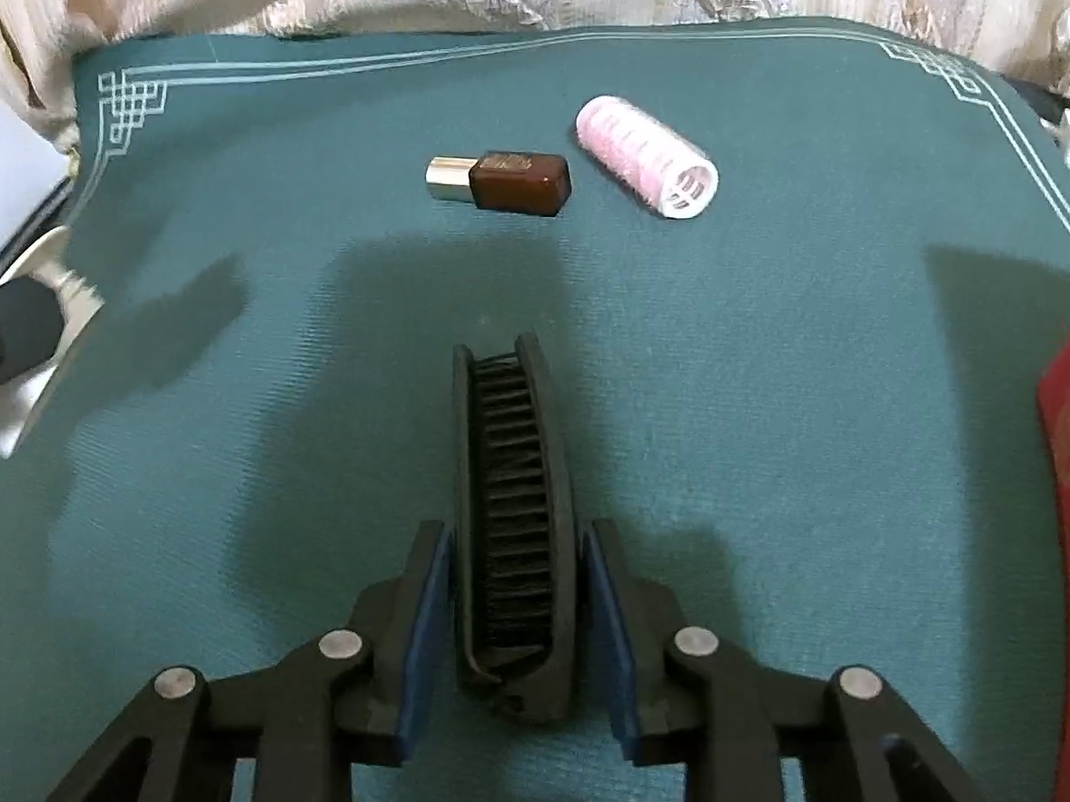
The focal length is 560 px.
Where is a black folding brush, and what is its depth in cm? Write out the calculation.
Pixel: (513, 528)
Endpoints: (454, 529), (577, 529)
Size in the image = 577 - 454 = 123 px
Actual size: about 2.6 cm
Distance from the camera = focal length * actual size / size in the image = 560 * 2.6 / 123 = 11.8 cm
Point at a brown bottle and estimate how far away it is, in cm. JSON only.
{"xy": [504, 184], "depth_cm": 20.5}
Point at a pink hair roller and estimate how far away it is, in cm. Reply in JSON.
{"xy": [648, 170], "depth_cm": 19.0}
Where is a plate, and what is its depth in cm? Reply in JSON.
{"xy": [76, 316], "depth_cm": 10.1}
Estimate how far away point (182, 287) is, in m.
0.241
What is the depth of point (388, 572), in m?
0.136
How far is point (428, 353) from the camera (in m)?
0.179
